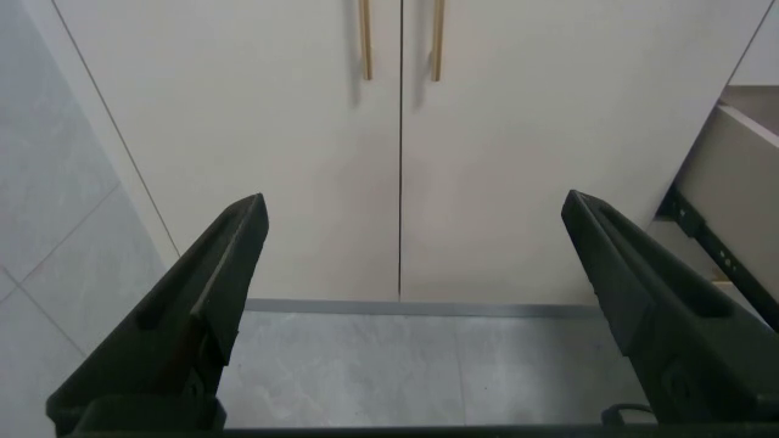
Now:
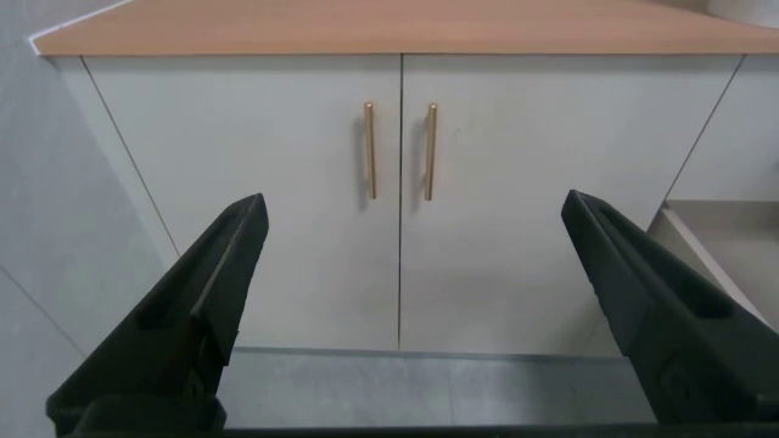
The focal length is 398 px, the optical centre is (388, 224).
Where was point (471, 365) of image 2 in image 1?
[481, 324]
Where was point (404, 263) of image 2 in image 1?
[406, 182]
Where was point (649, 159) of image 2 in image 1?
[712, 25]
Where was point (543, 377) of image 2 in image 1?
[562, 336]
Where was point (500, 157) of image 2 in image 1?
[526, 23]
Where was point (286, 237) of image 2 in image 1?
[265, 146]
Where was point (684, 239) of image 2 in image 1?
[752, 131]
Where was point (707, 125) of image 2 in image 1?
out of view
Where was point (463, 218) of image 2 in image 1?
[477, 116]
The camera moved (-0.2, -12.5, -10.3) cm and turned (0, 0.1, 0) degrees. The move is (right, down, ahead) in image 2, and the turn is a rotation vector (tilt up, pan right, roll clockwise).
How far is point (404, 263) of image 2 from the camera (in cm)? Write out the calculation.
Match in image 1: (406, 182)
Lens distortion: small
Corrected for the turn = (406, 182) rotated by (0, -0.1, 0) degrees = (405, 182)
Disparity in y = 182 − 263 = -81 px
Pixels from centre = 182 − 224 = -42 px
Depth = (focal length × move down − pixels from centre × move ahead) / disparity = (398 × (-12.5) − (-42) × (-10.3)) / (-81) = (-4975 − 432.6) / (-81) = -5407.6 / (-81) = 66.8 cm
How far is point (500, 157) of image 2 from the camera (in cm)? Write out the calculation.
Match in image 1: (526, 23)
Lens distortion: small
Corrected for the turn = (526, 23) rotated by (0, -0.1, 0) degrees = (525, 23)
Disparity in y = 23 − 157 = -134 px
Pixels from centre = 23 − 224 = -201 px
Depth = (focal length × move down − pixels from centre × move ahead) / disparity = (398 × (-12.5) − (-201) × (-10.3)) / (-134) = (-4975 − 2070.3) / (-134) = -7045.3 / (-134) = 52.6 cm
